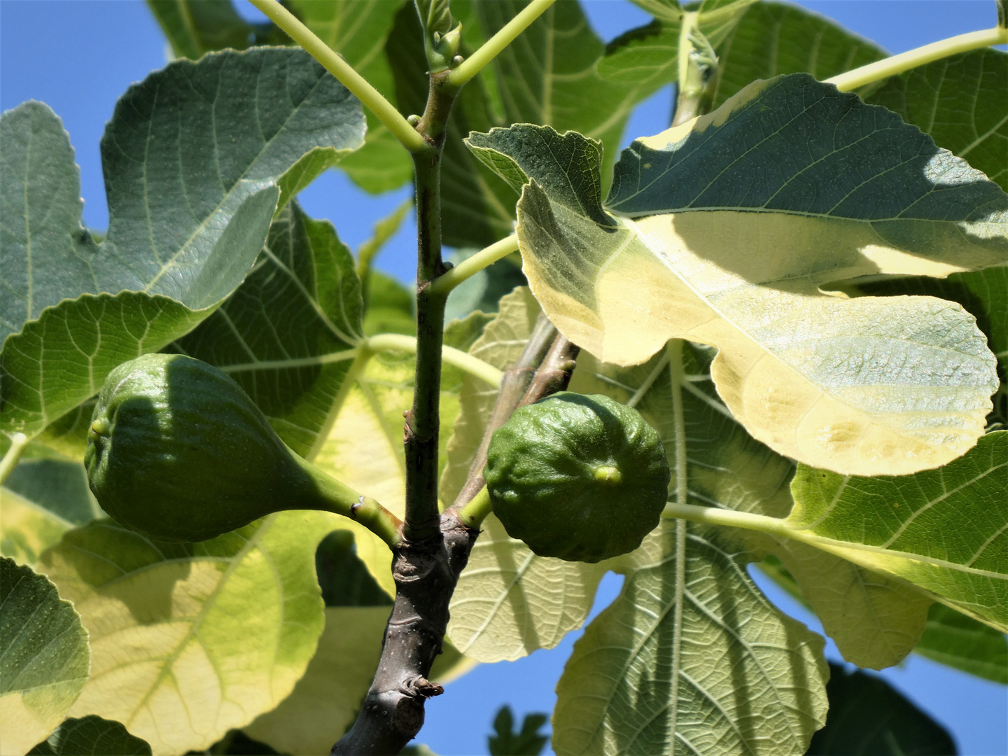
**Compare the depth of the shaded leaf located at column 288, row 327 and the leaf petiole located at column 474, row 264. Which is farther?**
The shaded leaf is deeper.

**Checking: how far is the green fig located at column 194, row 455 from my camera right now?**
Maybe 11.9 inches.

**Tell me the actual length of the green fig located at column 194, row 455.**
Probably 2.6 inches.

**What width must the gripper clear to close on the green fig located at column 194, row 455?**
1.6 inches or so.

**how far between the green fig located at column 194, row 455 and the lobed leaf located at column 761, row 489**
It's about 6.1 inches.

